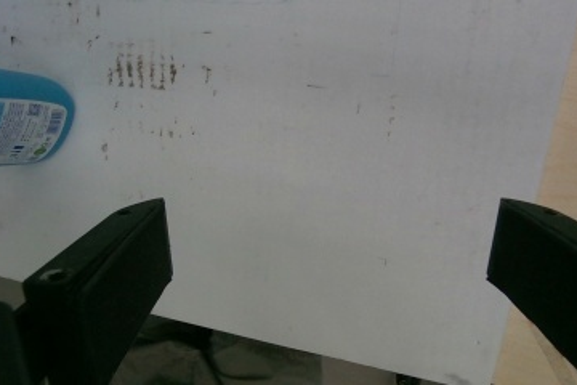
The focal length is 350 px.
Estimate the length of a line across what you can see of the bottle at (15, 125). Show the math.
Real size: about 8.0 cm
Endpoints: (15, 72), (15, 162)
Size in pixels = 162 - 72 = 90 px
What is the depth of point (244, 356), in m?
0.44
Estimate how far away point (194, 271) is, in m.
0.34
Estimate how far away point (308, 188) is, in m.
0.30
